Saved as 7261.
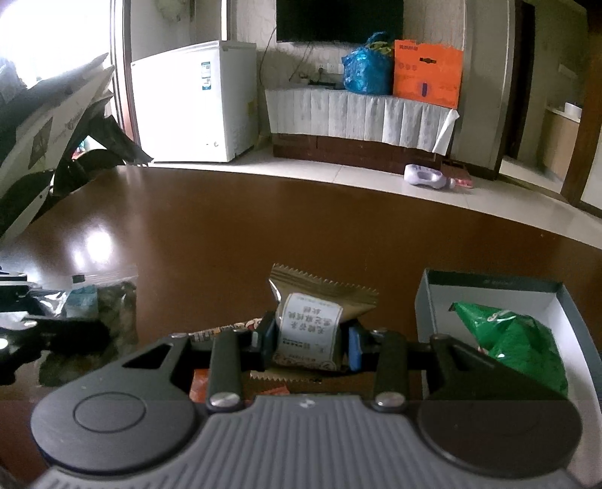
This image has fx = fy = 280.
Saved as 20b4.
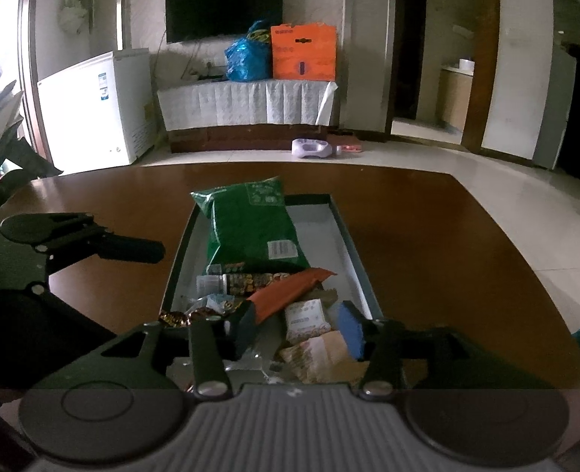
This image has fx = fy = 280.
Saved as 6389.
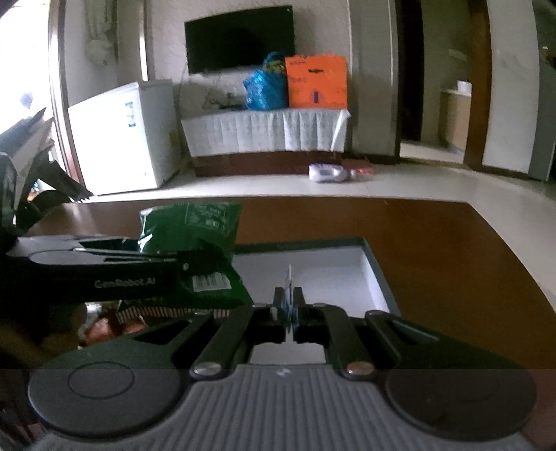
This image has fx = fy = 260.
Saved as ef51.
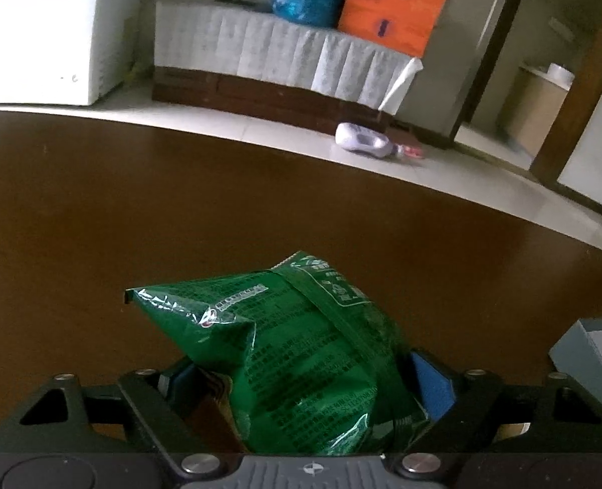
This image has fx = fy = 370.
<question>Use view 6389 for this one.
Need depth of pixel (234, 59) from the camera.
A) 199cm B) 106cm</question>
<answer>A</answer>
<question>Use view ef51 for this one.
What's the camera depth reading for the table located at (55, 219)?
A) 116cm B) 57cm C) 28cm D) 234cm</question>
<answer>C</answer>
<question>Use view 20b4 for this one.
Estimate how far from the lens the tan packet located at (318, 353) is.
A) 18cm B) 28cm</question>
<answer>A</answer>
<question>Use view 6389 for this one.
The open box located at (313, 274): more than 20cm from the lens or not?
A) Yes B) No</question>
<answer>A</answer>
